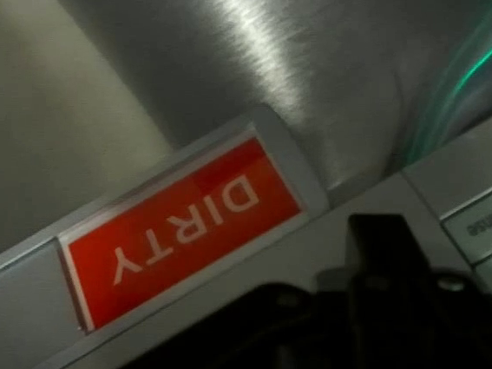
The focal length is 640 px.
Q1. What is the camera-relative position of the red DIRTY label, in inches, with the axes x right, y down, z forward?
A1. (-0.6, 0.3, 8.2)

